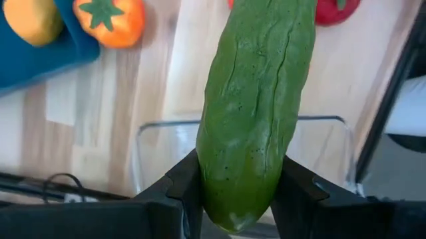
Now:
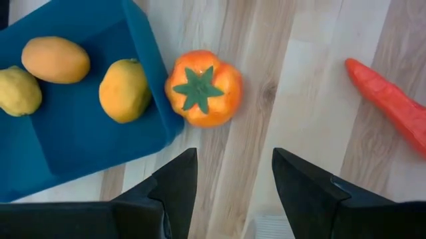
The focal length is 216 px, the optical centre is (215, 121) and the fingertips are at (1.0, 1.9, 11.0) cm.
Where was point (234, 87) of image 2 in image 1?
[135, 9]
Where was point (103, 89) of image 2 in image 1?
[8, 5]
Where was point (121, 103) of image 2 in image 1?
[30, 23]
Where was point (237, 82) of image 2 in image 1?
[138, 5]
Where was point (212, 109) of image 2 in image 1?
[116, 27]
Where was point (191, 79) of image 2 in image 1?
out of view
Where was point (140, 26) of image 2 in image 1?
out of view
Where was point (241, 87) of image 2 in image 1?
[143, 12]
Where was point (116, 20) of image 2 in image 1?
out of view
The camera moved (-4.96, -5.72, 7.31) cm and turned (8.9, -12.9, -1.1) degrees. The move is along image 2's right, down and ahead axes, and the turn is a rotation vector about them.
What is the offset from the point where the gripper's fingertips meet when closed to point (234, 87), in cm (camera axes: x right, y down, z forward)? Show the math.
In image 1: (135, 9)
Lens distortion: small
Without the rotation = (135, 9) rotated by (-8.9, 12.9, 1.1) degrees = (192, 52)
Parallax in x = 192 − 234 = -42 px
Pixels from centre = 192 − 215 = -23 px
Depth = (focal length × move right − pixels from centre × move ahead) / parallax = (216 × (-4.96) − (-23) × 7.31) / (-42) = (-1071.36 − (-168.13)) / (-42) = -903.23 / (-42) = 21.5 cm
Right of the camera = (x − centre x) × depth / focal length = (234 − 215) × 21.5 / 216 = 1.9 cm
Down from the camera = (y − centre y) × depth / focal length = (87 − 121) × 21.5 / 216 = -3.4 cm
Offset = (right, down, depth) − fingertips = (1.9, -3.4, 21.5) − (1.0, 1.9, 11.0) = (0.9, -5.3, 10.5) cm
Between the fingers? no
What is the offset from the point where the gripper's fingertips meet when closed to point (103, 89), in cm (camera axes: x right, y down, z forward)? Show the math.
In image 1: (8, 5)
Lens distortion: small
Without the rotation = (8, 5) rotated by (-8.9, 12.9, 1.1) degrees = (96, 56)
Parallax in y = 56 − 89 = -33 px
Pixels from centre = 56 − 121 = -65 px
Depth = (focal length × move down − pixels from centre × move ahead) / parallax = (216 × (-5.72) − (-65) × 7.31) / (-33) = (-1235.52 − (-475.15)) / (-33) = -760.37 / (-33) = 23.0 cm
Right of the camera = (x − centre x) × depth / focal length = (103 − 215) × 23.0 / 216 = -11.9 cm
Down from the camera = (y − centre y) × depth / focal length = (89 − 121) × 23.0 / 216 = -3.4 cm
Offset = (right, down, depth) − fingertips = (-11.9, -3.4, 23.0) − (1.0, 1.9, 11.0) = (-12.9, -5.3, 12.0) cm
Between the fingers? no
